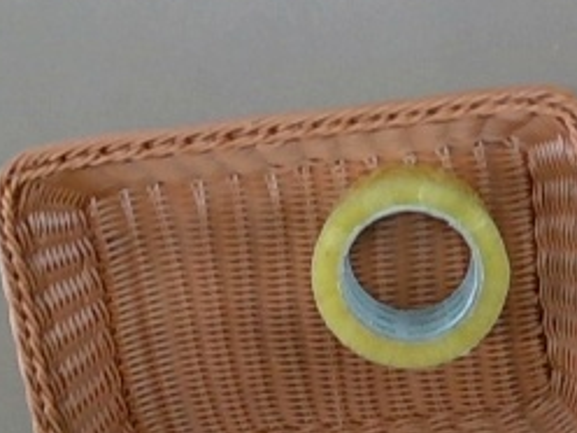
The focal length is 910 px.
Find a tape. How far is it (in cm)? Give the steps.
Location: (326, 278)
Opposite edges: (341, 201), (480, 339)
Span in pixels = √((480 − 341)² + (339 − 201)²) = 196 px
Actual span ≈ 11.1 cm
Distance = focal length × actual span / span in pixels = 910 × 11.1 / 196 = 51.5 cm
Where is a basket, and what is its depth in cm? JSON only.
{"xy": [291, 131], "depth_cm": 49.5}
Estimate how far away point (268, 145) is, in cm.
51.7
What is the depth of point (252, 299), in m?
0.567
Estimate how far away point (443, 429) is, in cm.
56.7
